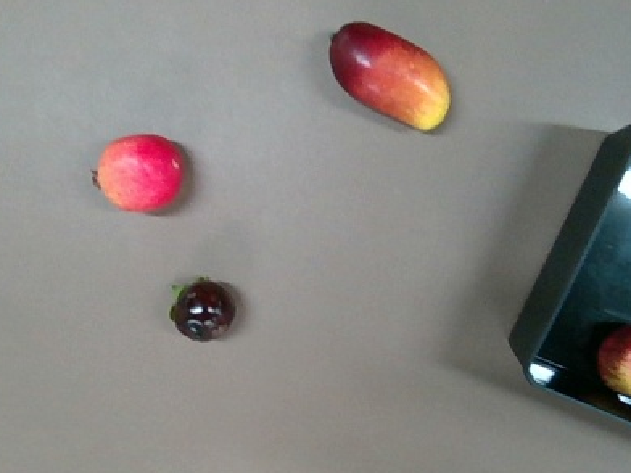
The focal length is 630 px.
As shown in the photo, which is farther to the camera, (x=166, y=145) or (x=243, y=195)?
(x=243, y=195)

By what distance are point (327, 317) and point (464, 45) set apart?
0.288 m

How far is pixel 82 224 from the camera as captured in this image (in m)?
0.635

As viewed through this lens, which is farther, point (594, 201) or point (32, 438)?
point (32, 438)

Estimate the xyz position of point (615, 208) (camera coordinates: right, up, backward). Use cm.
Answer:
(27.9, 2.5, -60.9)

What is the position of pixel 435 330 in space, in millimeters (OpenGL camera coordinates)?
(118, -94, -626)

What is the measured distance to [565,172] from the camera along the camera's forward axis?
610 mm

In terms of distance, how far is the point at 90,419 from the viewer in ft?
2.135

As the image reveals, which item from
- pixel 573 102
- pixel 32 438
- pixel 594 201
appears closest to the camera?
pixel 594 201

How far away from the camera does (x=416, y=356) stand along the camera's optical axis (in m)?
0.629

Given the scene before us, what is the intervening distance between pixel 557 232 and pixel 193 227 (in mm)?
353

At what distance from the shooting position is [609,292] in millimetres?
615

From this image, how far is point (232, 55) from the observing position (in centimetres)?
61.5

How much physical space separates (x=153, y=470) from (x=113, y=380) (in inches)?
4.30

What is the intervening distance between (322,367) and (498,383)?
17.5 centimetres

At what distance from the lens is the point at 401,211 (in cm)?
61.9

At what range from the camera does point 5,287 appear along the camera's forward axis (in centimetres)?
64.4

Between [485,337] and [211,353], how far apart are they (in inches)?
10.88

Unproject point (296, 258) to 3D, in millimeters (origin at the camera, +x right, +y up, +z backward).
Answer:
(-19, -22, -627)

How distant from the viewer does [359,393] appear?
634 mm

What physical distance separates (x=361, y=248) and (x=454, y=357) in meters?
0.144

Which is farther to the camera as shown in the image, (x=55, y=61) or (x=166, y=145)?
(x=55, y=61)

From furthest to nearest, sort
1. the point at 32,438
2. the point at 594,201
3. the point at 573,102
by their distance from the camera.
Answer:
the point at 32,438, the point at 573,102, the point at 594,201
